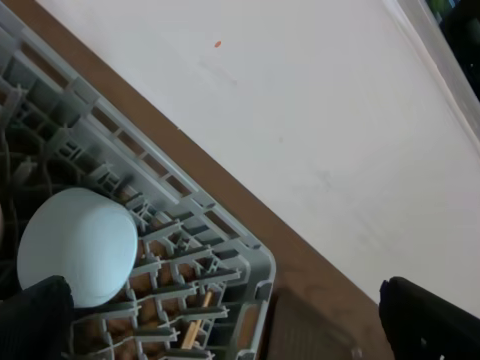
Input: By how much should the gripper move forward to bring its tips level with the dish rack at 2,109? Use a full sentence.
Output: The forward offset of the dish rack at 2,109 from the gripper's fingertips along the tool axis is 0.269 meters.
Input: Left or right: which way must the jaws travel to line up with the dish rack at 2,109? Use a full sentence.
Output: Relative to my fingers, the dish rack at 2,109 is on my left.
